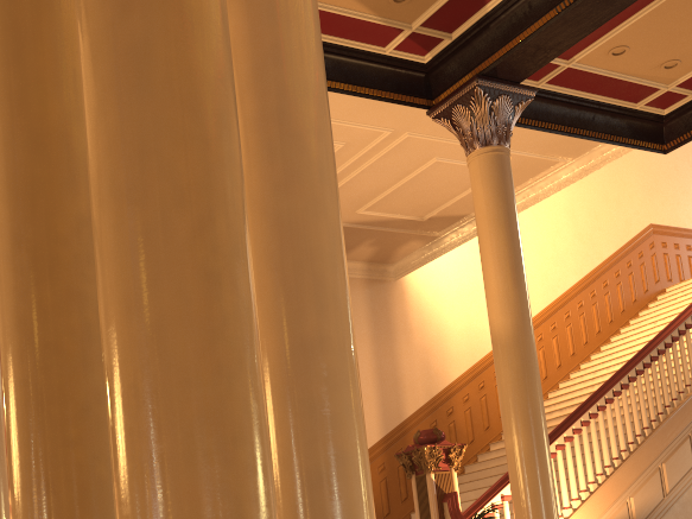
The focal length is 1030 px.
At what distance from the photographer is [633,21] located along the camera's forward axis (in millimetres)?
8779

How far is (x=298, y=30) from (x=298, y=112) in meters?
0.30

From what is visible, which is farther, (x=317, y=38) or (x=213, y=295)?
(x=317, y=38)

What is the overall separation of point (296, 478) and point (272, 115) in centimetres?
121

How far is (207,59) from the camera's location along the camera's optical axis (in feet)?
7.88

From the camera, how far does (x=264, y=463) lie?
2.17 meters

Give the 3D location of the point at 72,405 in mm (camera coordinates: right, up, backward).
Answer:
(-747, -400, -2818)

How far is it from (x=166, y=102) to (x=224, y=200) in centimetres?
24

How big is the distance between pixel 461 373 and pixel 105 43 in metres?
12.6

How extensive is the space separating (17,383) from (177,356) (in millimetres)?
928

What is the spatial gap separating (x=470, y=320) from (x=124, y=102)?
12977mm

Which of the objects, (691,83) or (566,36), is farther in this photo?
(691,83)

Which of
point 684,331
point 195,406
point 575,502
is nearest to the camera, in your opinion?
point 195,406

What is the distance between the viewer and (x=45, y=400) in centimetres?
281

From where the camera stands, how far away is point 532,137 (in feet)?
36.2

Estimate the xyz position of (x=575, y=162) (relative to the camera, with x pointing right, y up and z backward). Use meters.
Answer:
(2.51, 1.03, -11.76)

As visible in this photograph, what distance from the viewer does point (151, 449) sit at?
6.84 ft

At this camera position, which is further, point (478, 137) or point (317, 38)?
point (478, 137)

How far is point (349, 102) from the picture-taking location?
386 inches

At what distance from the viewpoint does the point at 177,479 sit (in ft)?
6.74

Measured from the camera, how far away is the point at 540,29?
8.15 metres

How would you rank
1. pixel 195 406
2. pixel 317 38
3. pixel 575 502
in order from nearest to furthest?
pixel 195 406 < pixel 317 38 < pixel 575 502

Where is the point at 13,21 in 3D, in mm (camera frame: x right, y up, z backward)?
(-973, 672, -3167)
